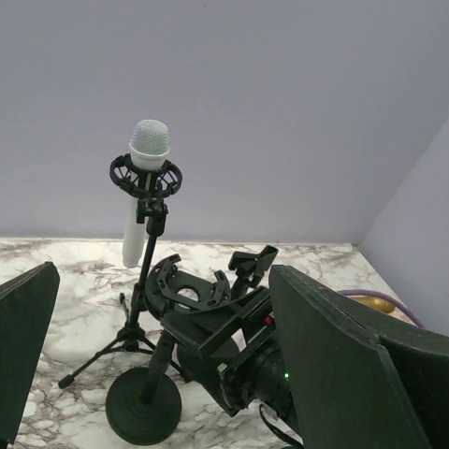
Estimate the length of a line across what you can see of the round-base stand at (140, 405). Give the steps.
Physical span ≈ 10.7 cm
Opposite edges: (108, 392), (177, 421)
Span in pixels = √((177 − 108)² + (421 − 392)²) = 75 px
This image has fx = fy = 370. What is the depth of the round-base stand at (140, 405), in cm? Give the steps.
Depth = focal length × physical span ÷ span in pixels = 370 × 10.7 ÷ 75 = 52.8 cm
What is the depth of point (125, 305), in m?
0.629
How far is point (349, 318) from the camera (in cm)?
8.8
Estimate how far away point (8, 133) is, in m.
0.607
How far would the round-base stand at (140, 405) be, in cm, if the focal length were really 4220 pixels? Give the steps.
Depth = focal length × physical span ÷ span in pixels = 4220 × 10.7 ÷ 75 = 602.1 cm
